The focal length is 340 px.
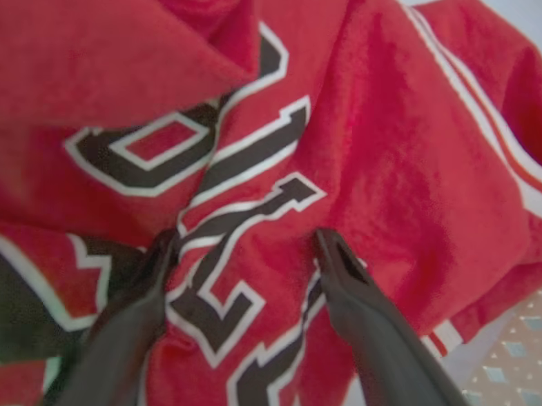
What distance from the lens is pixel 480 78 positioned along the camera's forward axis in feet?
0.414

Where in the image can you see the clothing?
(387,156)

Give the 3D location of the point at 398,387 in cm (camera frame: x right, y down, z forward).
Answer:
(2.4, 3.5, 6.4)

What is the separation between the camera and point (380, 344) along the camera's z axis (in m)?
0.071

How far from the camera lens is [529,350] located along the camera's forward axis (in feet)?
0.382

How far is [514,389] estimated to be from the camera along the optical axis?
0.112m

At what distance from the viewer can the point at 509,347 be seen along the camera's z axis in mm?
123

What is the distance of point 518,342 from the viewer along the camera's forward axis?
121mm

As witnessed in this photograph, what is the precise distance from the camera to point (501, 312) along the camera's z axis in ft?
0.411

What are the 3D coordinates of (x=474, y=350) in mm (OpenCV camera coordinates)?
(77, 56, 130)

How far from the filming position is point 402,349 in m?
0.068
